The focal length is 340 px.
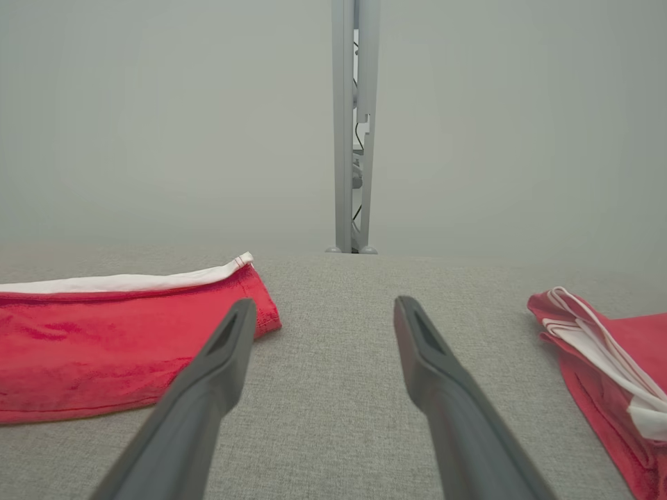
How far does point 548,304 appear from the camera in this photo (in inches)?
10.93

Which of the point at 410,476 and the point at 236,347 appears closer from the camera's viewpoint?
the point at 236,347

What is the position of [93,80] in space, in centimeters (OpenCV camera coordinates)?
(-45.4, -32.1, 64.5)

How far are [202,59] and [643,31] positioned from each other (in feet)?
2.331

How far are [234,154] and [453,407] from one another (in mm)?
691

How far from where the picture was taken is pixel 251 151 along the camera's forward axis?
0.681m

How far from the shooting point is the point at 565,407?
0.707 feet

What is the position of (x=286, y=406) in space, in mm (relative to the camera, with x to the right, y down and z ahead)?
(-30, 101, 212)

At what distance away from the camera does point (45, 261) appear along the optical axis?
1.390 feet

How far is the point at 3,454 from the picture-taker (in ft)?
0.589

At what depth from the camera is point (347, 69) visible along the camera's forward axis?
0.613 metres

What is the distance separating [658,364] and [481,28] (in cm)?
55.0

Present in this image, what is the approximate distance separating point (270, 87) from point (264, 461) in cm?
61.3

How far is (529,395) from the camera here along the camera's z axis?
22.4 centimetres

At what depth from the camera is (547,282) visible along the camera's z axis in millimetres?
374

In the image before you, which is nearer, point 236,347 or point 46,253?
point 236,347

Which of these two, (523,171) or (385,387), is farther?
(523,171)

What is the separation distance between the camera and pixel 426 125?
25.12 inches

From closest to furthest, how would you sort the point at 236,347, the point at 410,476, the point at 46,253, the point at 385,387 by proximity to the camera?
the point at 236,347 < the point at 410,476 < the point at 385,387 < the point at 46,253

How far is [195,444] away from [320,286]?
0.293m

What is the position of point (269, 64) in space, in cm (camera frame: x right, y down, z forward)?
(-11.3, -32.1, 61.7)

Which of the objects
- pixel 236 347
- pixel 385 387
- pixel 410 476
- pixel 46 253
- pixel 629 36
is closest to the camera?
pixel 236 347

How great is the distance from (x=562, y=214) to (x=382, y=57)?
1.459ft
